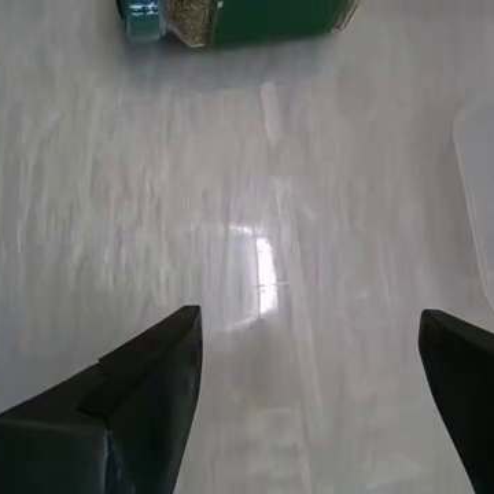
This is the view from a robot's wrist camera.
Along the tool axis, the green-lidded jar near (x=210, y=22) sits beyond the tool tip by 11.4 cm.
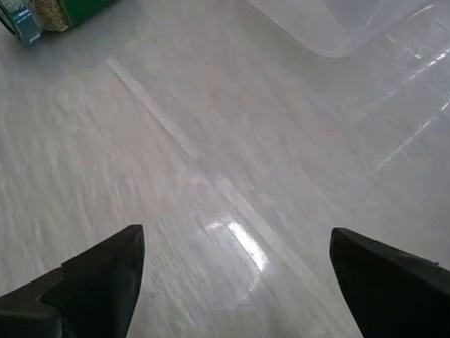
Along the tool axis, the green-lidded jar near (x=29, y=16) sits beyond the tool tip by 14.8 cm.
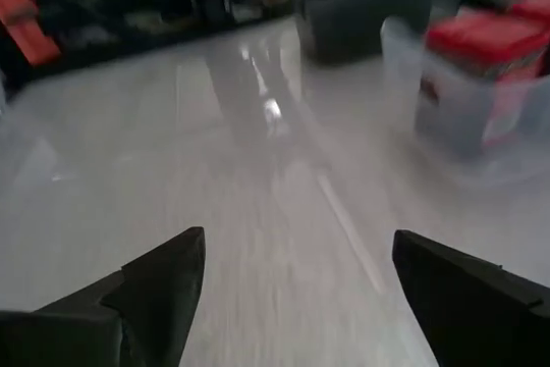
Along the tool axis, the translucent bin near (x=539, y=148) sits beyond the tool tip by 14.3 cm.
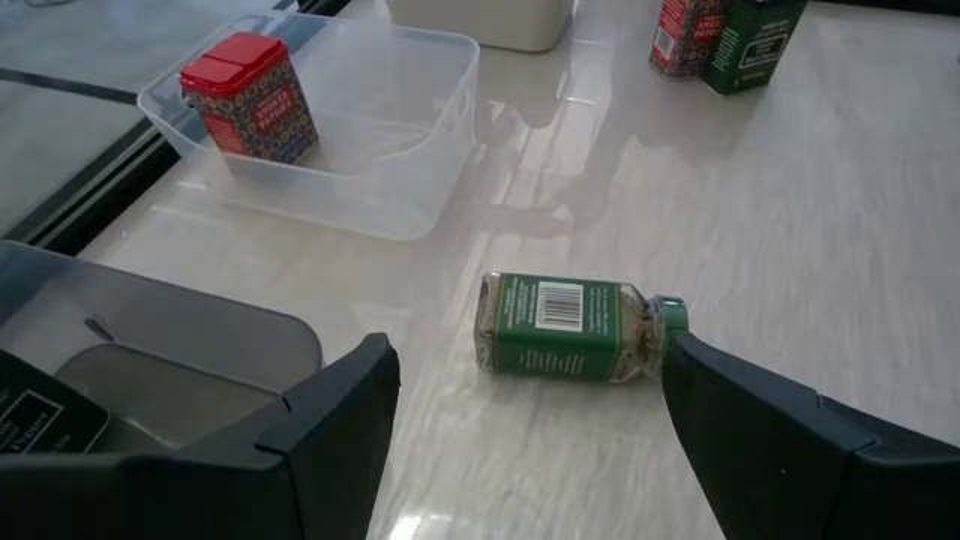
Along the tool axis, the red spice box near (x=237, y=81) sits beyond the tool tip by 23.5 cm.
